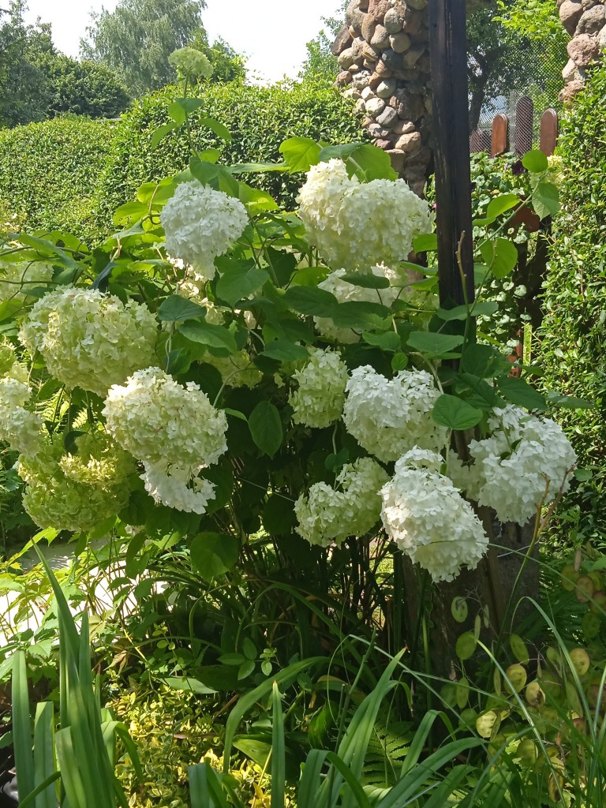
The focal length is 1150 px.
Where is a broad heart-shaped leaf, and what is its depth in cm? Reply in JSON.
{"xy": [362, 161], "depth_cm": 182.9}
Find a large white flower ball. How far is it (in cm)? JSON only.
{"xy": [91, 337], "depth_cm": 161.2}
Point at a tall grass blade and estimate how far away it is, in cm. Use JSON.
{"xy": [22, 728], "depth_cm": 148.9}
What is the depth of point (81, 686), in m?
1.455
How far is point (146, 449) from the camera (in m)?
1.550
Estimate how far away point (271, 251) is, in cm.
180.8
